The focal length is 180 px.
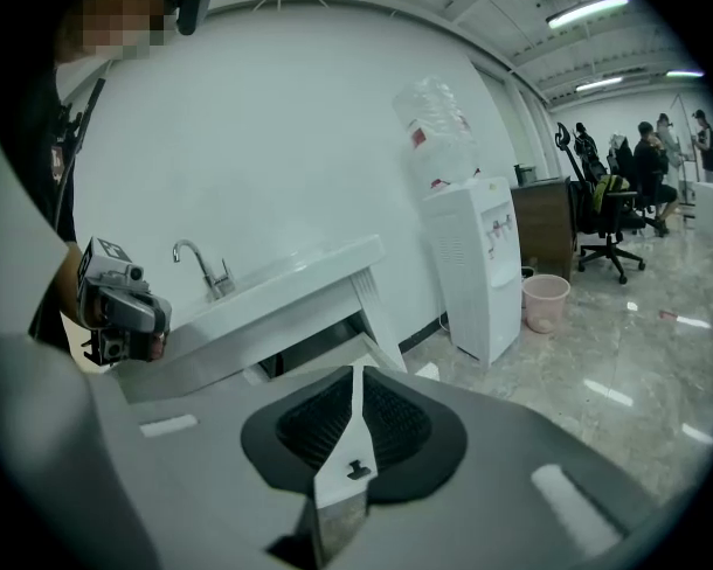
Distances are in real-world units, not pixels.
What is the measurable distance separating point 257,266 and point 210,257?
0.705 feet

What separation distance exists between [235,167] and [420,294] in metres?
1.169

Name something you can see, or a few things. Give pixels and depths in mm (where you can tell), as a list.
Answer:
- water dispenser (477, 254)
- drawer (338, 350): 423 mm
- pink bin (545, 300)

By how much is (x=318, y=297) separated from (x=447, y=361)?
0.923 meters

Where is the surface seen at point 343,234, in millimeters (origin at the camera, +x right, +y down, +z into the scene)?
(-64, -241, 817)

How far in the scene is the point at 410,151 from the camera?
862 mm

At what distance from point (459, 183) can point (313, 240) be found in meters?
0.656

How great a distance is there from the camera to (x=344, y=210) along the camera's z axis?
31.46 inches

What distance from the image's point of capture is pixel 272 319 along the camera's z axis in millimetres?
327

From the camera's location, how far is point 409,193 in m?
0.903

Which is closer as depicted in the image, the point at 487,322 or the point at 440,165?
the point at 440,165

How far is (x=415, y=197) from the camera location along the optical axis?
36.23 inches

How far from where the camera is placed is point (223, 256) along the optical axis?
0.650 m

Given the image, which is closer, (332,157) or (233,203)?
(233,203)

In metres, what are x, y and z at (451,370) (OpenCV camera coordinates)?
(0.519, 0.471, 0.848)

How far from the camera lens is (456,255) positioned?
702 mm

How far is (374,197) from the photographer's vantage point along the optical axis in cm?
83.9

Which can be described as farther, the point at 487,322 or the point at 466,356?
the point at 466,356
